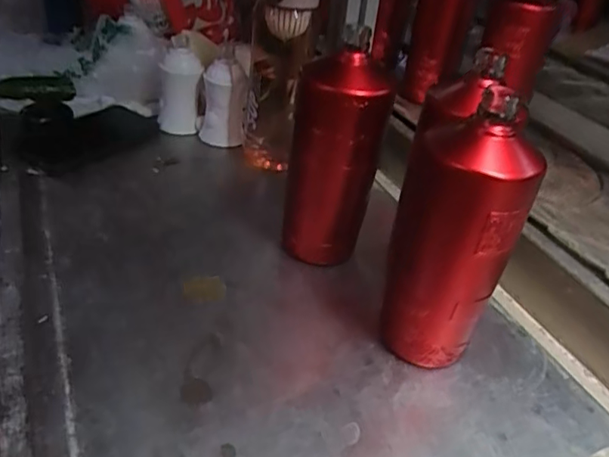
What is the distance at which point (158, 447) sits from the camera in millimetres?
361

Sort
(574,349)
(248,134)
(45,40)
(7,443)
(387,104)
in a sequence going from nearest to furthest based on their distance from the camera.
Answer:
(7,443) → (387,104) → (574,349) → (248,134) → (45,40)

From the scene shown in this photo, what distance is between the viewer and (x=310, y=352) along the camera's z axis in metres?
0.45

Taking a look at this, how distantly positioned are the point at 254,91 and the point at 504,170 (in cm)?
42.6

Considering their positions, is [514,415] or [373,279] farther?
[373,279]

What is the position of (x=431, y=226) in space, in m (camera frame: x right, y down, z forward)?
(0.095, -0.001, 0.411)

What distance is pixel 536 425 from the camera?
0.42m

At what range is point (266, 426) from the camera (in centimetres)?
38.7

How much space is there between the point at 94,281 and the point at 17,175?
21.7cm

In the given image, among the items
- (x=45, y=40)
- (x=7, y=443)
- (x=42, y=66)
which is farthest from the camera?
(x=45, y=40)

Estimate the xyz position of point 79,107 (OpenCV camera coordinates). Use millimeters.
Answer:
(-335, -179, 816)

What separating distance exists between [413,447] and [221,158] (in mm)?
489

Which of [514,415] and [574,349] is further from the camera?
[574,349]

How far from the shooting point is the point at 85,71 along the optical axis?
2.875 ft

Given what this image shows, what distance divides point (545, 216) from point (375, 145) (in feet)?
0.85

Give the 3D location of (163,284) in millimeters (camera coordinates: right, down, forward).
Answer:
(-133, 53, 517)

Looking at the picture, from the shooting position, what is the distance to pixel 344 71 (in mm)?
487

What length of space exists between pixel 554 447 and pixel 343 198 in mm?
266

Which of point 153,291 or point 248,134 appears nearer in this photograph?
point 153,291

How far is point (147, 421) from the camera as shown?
37.9 cm

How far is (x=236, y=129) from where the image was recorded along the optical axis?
0.77 m

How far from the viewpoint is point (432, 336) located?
0.43 meters

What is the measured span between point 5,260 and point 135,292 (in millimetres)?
117
